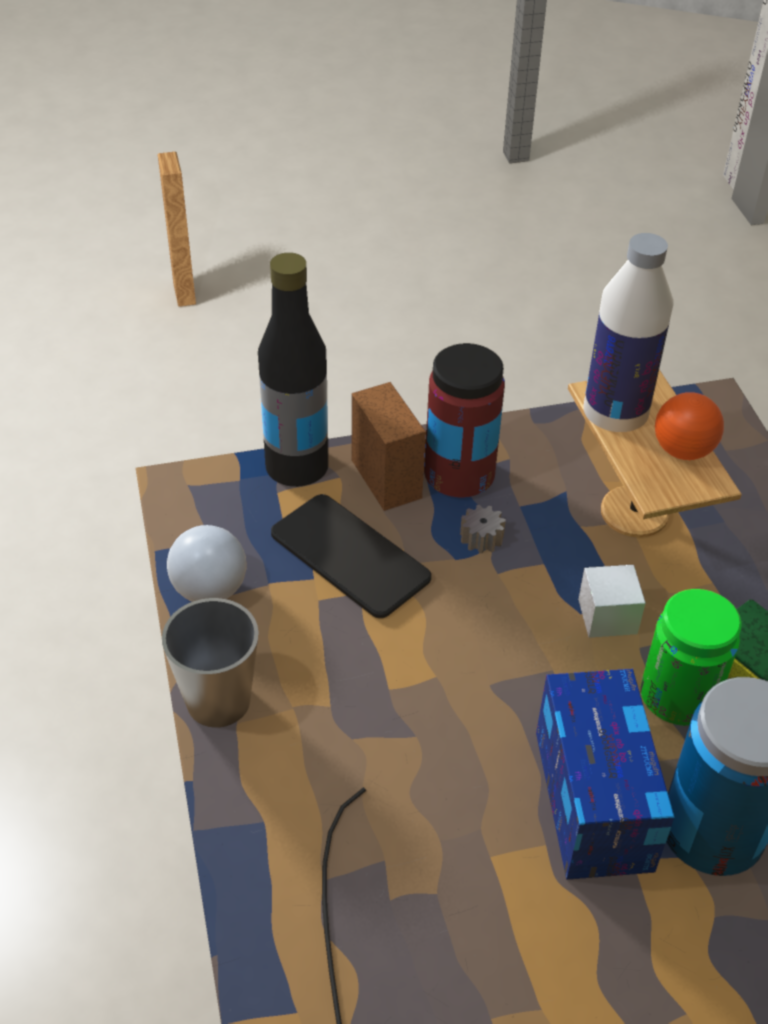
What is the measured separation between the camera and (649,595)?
1.145m

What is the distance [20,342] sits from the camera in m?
2.773

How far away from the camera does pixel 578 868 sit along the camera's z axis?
37.26 inches

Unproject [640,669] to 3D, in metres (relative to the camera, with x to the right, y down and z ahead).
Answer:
(0.212, 0.130, 1.090)

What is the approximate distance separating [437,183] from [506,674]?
7.630 ft

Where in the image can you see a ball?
(689, 426)

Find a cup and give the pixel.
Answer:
[209,648]

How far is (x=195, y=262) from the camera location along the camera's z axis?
2976 millimetres

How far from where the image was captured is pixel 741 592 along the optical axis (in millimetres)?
1149

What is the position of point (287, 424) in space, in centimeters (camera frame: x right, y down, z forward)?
(-8.6, -7.8, 117.1)

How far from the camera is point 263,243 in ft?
9.944

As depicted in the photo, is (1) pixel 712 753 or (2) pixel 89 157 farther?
(2) pixel 89 157

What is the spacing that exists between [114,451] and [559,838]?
1.745 metres

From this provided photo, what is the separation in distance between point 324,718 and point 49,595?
1.362 m

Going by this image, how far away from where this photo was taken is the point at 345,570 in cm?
114.8

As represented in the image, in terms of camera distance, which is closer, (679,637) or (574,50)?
(679,637)

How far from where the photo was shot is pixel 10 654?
7.261ft

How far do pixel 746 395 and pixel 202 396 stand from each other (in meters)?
1.108

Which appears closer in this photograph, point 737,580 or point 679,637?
point 679,637
